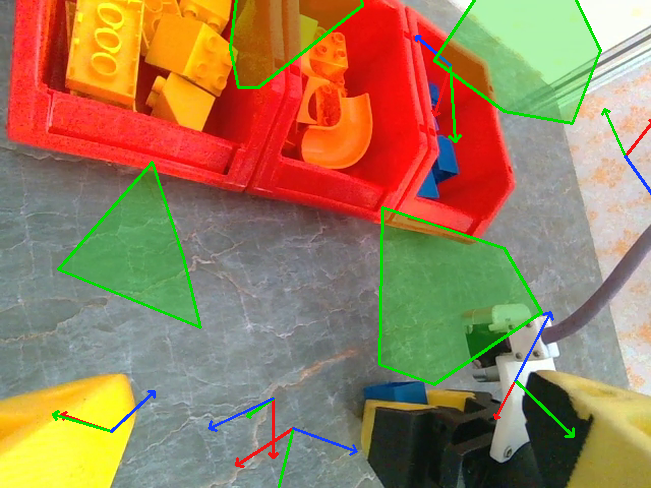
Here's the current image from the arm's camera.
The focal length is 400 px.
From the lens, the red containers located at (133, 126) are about 20.1 centimetres away.
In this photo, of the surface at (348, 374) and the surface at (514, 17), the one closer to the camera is the surface at (348, 374).
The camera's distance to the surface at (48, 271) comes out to 19.9 centimetres.
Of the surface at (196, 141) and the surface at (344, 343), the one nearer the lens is the surface at (196, 141).
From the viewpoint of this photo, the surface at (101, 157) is 20.2 centimetres away.
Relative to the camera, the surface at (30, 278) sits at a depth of 19.4 centimetres.
